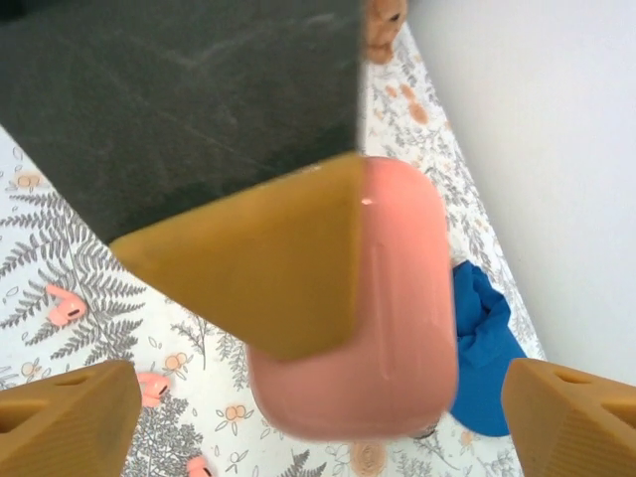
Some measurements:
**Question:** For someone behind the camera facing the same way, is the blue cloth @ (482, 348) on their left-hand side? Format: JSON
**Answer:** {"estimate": "no"}

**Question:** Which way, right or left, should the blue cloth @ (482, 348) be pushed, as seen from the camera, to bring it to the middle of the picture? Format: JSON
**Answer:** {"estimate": "left"}

